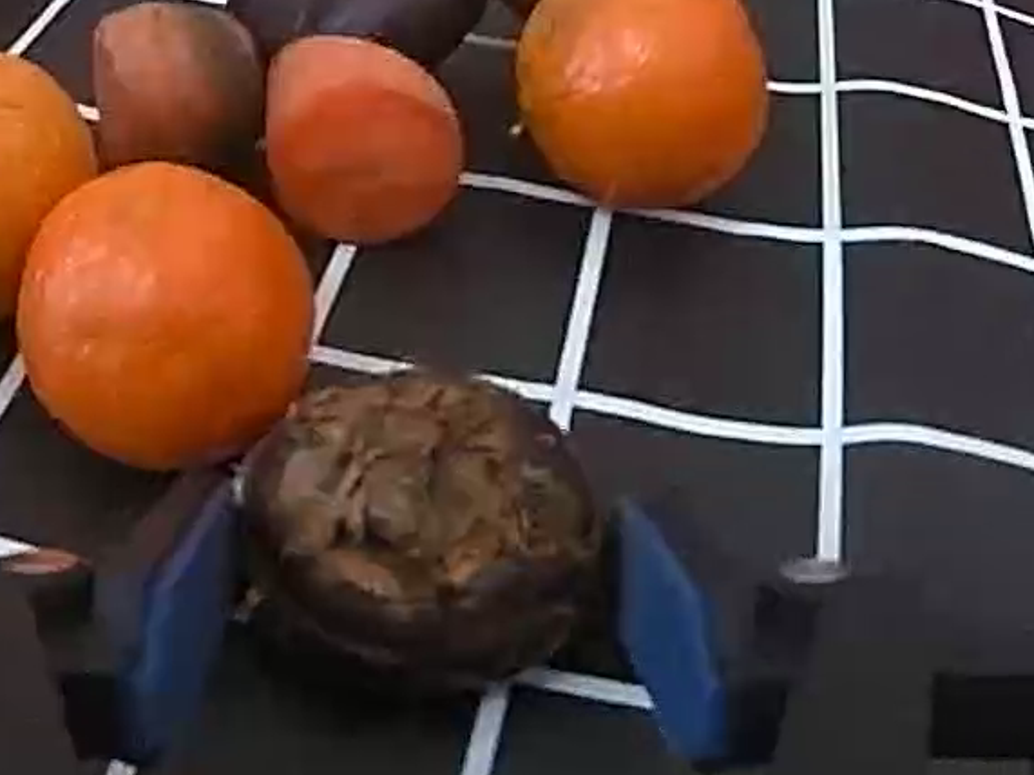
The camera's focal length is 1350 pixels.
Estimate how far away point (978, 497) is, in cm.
17.5
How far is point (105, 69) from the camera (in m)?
0.21
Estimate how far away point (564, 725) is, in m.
0.15
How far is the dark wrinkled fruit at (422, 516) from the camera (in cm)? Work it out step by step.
Real size: about 3.7 cm
Edges: (404, 373), (444, 688)
Size in pixels = sqrt((444 - 404)^2 + (688 - 373)^2) = 318 px
Depth = focal length * real size / size in pixels = 1350 * 3.7 / 318 = 15.7 cm
